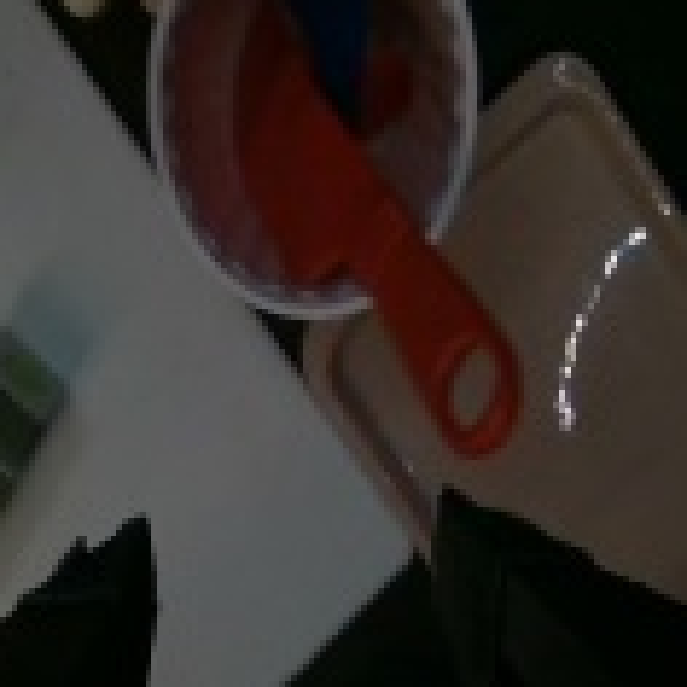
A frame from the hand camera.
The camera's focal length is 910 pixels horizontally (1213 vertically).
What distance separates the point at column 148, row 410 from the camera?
40.8 cm.
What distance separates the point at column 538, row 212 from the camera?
37.9 cm.
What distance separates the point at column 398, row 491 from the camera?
40.2 cm.
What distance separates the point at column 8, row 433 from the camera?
40.0 cm.
